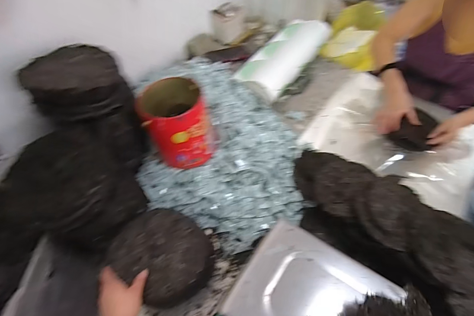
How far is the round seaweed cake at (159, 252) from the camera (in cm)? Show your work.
Opposite edges: (129, 222), (198, 291)
Real span ≈ 21.4 cm
Apparent span = sqrt((198 - 129)^2 + (291 - 222)^2) = 98 px
Focal length ≈ 280 px
Depth = focal length * real span / apparent span = 280 * 21.4 / 98 = 61.1 cm
